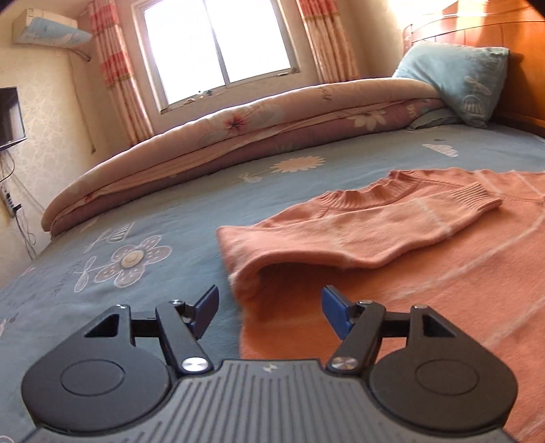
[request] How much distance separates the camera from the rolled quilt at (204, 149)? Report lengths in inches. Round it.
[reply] I'd estimate 33 in.
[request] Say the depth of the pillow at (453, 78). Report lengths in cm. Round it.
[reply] 66 cm, roughly.
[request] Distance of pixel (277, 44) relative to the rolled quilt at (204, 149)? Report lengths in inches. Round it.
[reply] It's about 77 in.
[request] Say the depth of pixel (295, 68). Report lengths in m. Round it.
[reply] It's 2.10 m away.
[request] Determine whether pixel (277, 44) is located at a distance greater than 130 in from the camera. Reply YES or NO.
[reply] NO
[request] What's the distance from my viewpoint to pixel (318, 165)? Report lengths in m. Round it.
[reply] Looks like 0.63 m.
